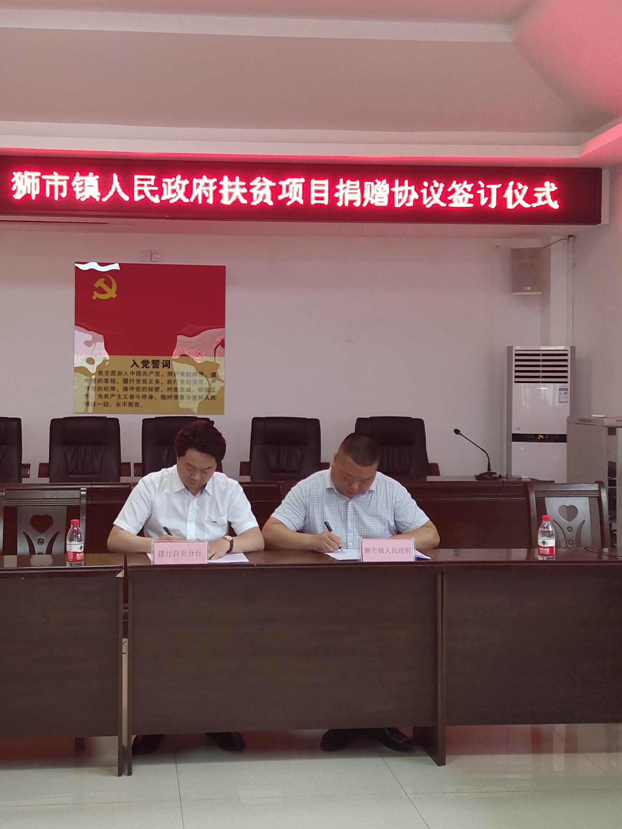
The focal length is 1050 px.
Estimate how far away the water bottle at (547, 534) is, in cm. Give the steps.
Edges: (546, 514), (546, 560)
Actual span ≈ 17.9 cm
Apparent span = 560 − 514 = 46 px
Distance = focal length × actual span / apparent span = 1050 × 17.9 / 46 = 408.6 cm
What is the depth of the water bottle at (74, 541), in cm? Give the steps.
Edges: (74, 518), (74, 565)
Actual span ≈ 17.9 cm
Apparent span = 565 − 518 = 47 px
Distance = focal length × actual span / apparent span = 1050 × 17.9 / 47 = 399.9 cm
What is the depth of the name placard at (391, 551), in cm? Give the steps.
Edges: (360, 550), (415, 549)
Actual span ≈ 21.2 cm
Apparent span = √((415 − 360)² + (550 − 549)²) = 55 px
Distance = focal length × actual span / apparent span = 1050 × 21.2 / 55 = 404.7 cm
